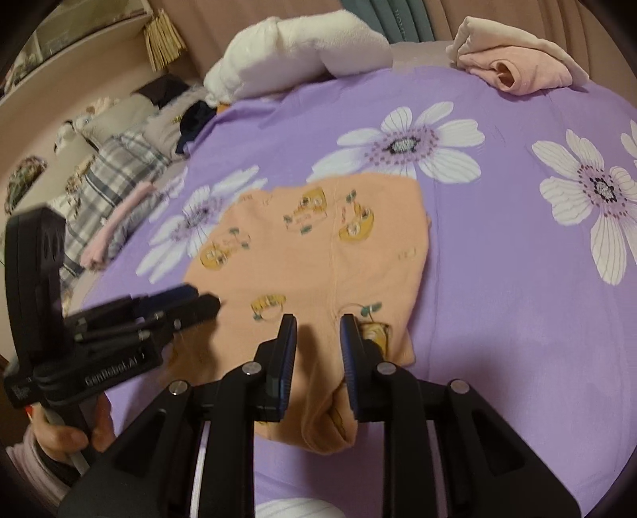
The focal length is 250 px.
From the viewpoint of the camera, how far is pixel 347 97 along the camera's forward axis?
1.308 feet

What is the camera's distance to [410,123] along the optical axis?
0.317 metres

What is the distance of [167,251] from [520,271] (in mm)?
440

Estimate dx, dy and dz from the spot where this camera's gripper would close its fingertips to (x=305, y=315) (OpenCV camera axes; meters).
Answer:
(-0.010, -0.002, 0.019)

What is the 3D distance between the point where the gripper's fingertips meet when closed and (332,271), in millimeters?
47

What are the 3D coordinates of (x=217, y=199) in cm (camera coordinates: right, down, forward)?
(-17.1, -10.2, 37.8)

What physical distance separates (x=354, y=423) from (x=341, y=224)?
0.140 m

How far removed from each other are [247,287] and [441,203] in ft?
0.608

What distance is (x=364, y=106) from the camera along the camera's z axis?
38.3 cm

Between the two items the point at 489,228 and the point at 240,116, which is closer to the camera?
the point at 489,228

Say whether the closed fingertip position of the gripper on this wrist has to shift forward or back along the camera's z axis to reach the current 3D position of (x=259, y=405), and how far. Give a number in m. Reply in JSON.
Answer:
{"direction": "back", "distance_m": 0.065}

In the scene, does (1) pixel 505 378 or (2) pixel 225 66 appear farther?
(2) pixel 225 66

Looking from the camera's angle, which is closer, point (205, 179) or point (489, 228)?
point (489, 228)

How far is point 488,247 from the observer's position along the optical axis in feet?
0.517

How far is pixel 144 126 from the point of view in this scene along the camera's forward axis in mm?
760

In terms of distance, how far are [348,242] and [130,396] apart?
0.278m

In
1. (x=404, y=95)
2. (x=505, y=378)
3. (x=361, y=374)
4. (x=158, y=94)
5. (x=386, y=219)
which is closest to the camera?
(x=361, y=374)

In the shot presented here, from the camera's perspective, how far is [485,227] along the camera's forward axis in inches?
6.65

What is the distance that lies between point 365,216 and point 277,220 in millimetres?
90

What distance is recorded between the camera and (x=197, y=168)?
1.594 ft

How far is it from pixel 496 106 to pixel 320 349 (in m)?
0.419

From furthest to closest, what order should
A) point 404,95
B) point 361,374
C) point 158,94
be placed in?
point 158,94, point 404,95, point 361,374

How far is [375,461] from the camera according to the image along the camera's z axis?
9.7cm

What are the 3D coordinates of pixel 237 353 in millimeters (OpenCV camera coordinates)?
(-55, 63, 149)

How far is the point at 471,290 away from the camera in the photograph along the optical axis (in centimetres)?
14.3

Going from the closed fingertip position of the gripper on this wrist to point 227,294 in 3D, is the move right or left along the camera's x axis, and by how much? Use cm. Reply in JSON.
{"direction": "left", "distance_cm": 7.3}

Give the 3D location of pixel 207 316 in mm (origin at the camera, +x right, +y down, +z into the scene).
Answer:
(-79, 39, 157)
